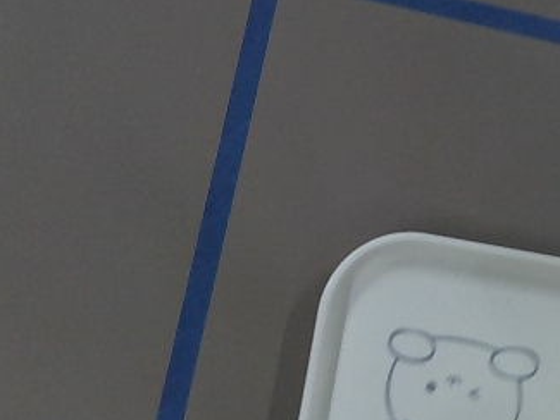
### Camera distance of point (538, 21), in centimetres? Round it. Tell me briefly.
The distance from the camera to point (538, 21) is 33 cm.

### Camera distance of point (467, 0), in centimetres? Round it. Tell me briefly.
The distance from the camera to point (467, 0) is 33 cm.

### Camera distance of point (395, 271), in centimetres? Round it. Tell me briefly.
The distance from the camera to point (395, 271) is 31 cm.

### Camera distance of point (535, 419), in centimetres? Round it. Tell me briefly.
The distance from the camera to point (535, 419) is 30 cm.

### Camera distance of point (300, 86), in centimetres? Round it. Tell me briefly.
The distance from the camera to point (300, 86) is 32 cm.

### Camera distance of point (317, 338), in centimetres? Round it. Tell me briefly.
The distance from the camera to point (317, 338) is 29 cm.

